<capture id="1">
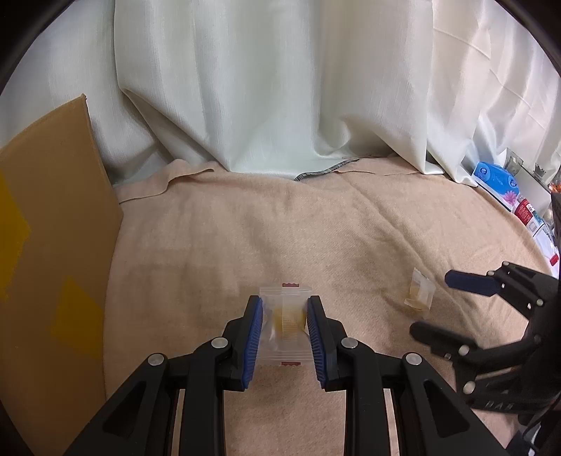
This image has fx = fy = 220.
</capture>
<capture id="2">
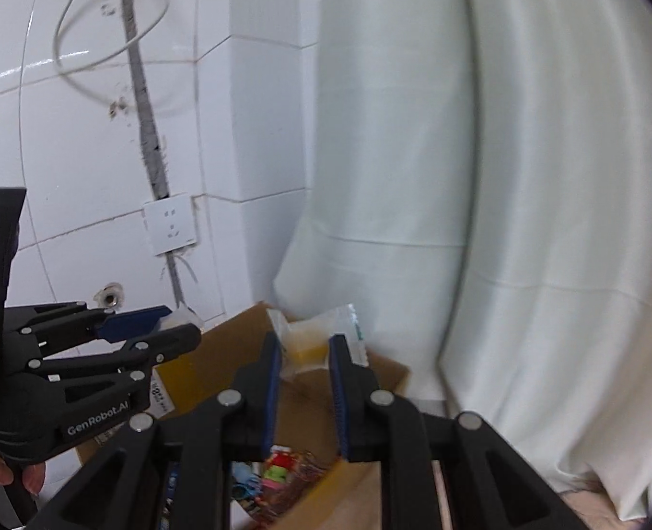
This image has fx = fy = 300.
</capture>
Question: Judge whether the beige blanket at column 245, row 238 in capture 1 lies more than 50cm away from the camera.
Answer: no

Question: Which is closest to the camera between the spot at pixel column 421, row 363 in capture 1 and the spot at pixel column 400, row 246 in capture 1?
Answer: the spot at pixel column 421, row 363 in capture 1

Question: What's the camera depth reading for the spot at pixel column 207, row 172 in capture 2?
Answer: roughly 45.0cm

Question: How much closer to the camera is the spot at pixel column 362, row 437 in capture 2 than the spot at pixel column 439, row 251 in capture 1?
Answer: 13.8cm

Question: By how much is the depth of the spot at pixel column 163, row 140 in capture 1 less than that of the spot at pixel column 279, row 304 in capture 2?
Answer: 21.4cm

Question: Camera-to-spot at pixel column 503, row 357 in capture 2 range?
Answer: roughly 26.7cm

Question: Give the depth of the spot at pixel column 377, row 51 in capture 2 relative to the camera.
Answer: roughly 19.7cm

